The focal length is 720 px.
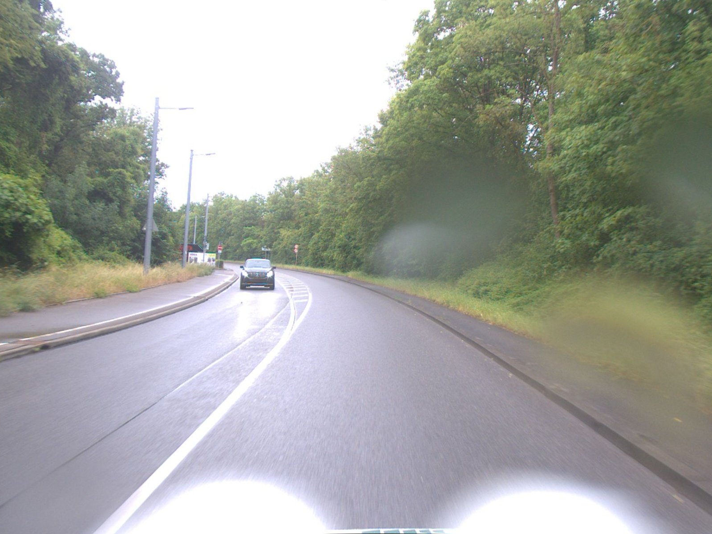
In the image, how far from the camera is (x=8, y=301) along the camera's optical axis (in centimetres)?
1648

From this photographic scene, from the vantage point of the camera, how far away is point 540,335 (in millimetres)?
14209

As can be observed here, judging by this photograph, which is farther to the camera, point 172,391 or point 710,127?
point 710,127

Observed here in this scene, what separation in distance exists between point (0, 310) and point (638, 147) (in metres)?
15.0

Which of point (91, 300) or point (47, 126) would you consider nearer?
point (91, 300)

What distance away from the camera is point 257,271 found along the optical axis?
42.9 metres

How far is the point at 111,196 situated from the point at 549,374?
4230cm

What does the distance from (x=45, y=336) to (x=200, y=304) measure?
12.9 m

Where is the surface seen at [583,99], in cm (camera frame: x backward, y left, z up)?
(-2130, -683, 480)

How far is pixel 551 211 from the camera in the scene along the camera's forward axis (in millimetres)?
29395

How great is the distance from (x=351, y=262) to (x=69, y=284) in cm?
5837

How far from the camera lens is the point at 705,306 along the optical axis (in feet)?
43.7

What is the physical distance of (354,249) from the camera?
67.9 m

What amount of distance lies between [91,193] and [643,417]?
46330 millimetres

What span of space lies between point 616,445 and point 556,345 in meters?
7.19

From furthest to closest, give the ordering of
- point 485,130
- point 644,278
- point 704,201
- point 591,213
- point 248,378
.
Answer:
point 485,130 > point 591,213 > point 644,278 > point 704,201 > point 248,378

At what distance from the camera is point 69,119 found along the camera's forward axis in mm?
48121

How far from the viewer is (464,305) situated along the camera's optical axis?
23.6m

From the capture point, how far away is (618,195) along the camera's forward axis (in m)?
21.4

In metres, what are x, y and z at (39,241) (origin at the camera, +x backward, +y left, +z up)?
(-22.07, 9.56, 0.74)

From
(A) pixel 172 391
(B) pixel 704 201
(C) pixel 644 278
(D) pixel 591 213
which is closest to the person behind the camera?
(A) pixel 172 391

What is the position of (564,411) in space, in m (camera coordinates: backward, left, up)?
(-7.54, -2.21, -1.46)
